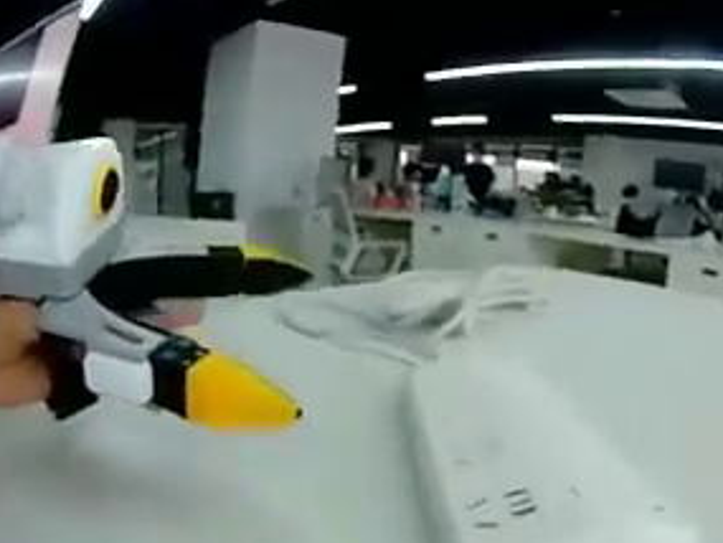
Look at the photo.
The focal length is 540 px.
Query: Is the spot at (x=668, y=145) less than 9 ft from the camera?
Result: Nope.
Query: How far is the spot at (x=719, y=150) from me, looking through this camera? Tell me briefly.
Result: 14 ft, roughly.
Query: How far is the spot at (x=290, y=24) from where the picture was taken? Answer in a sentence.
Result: It's 16 ft away.
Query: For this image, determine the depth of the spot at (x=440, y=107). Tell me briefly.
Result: Roughly 17 ft from the viewpoint.
